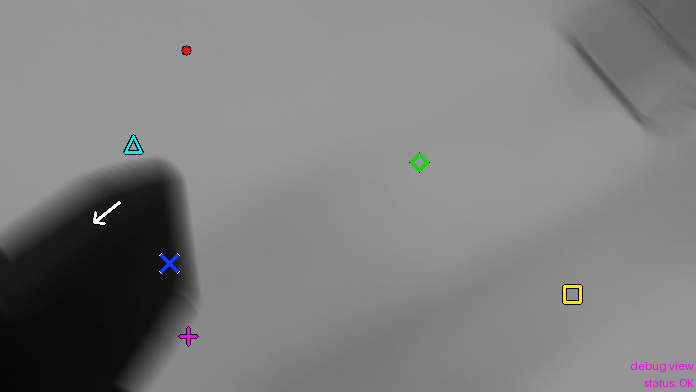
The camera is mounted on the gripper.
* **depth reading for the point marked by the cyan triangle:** 20.9 centimeters.
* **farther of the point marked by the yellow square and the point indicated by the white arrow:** The point marked by the yellow square.
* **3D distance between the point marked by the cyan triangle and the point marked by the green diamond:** 10.1 centimeters.
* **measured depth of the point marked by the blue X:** 9.1 centimeters.
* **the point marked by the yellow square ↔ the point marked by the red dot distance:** 17.0 centimeters.
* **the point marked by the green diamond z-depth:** 20.5 centimeters.
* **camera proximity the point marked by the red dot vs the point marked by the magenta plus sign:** The point marked by the magenta plus sign.
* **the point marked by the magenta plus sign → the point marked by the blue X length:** 9.6 centimeters.
